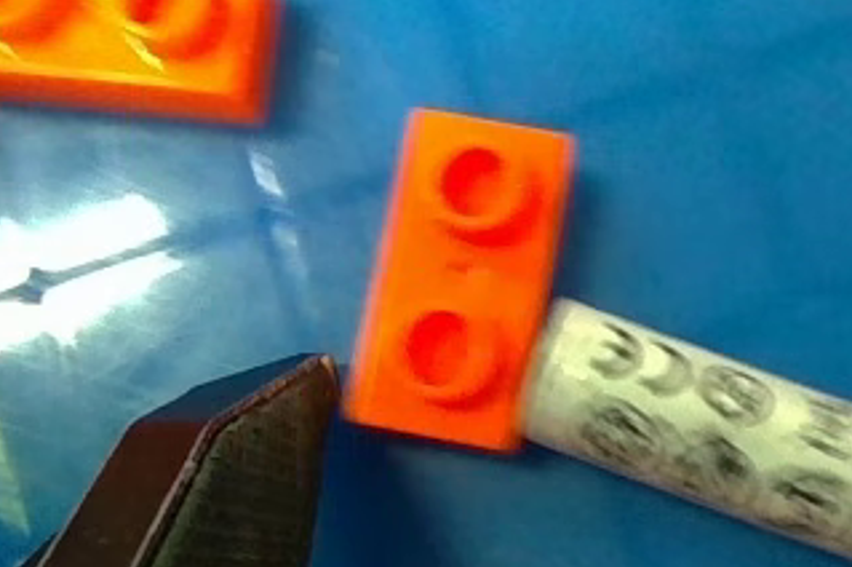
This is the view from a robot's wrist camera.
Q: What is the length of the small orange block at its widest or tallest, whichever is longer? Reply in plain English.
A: Best guess, 3.1 centimeters.
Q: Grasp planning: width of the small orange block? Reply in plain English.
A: I'd say 1.7 centimeters.
